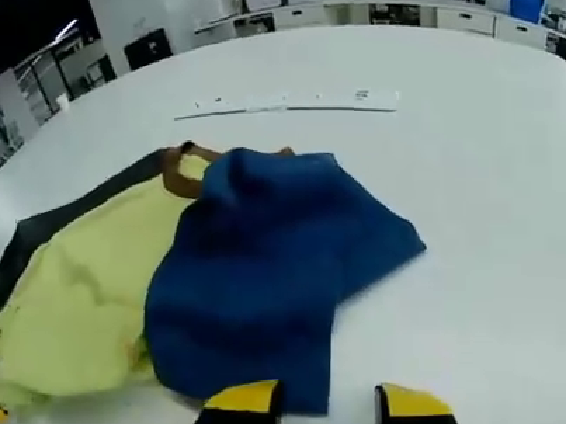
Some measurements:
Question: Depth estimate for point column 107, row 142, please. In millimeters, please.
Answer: About 438 mm.

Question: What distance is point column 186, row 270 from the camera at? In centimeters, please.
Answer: About 16.3 cm.

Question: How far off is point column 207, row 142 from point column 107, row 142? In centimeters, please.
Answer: About 25.7 cm.

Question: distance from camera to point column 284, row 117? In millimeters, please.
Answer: About 319 mm.

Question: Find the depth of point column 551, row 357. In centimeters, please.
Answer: About 8.9 cm.

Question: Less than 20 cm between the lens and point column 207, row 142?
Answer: Nope.

